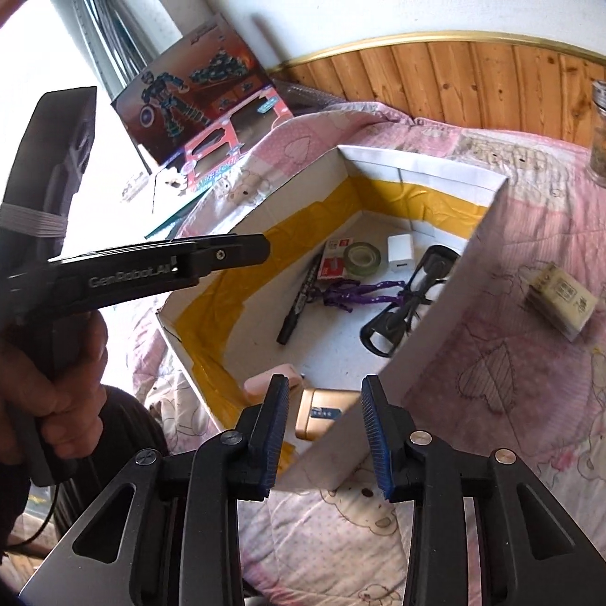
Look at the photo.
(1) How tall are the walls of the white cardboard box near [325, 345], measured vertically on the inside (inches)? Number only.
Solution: 4.5
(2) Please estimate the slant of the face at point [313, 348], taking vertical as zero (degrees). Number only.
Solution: 88
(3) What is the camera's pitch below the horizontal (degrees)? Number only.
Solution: 47
